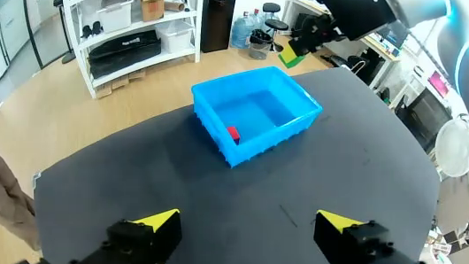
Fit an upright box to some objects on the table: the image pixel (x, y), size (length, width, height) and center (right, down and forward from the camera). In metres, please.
1. blue plastic bin: [249, 113], [0.239, 0.179, 0.073], [0.047, -0.048, 0.384] m

